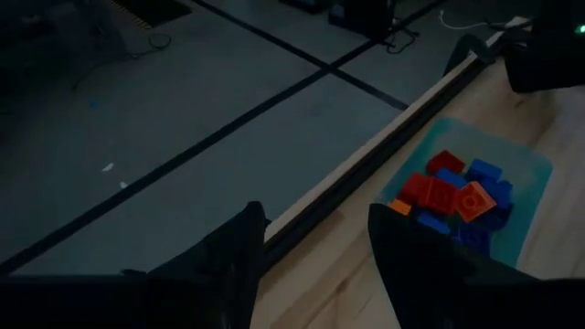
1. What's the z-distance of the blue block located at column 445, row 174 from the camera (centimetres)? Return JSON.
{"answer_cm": 34.5}
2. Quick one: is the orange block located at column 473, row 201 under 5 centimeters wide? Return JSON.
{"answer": true}
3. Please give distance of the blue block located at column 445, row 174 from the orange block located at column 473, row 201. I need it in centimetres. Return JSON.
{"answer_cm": 4.7}
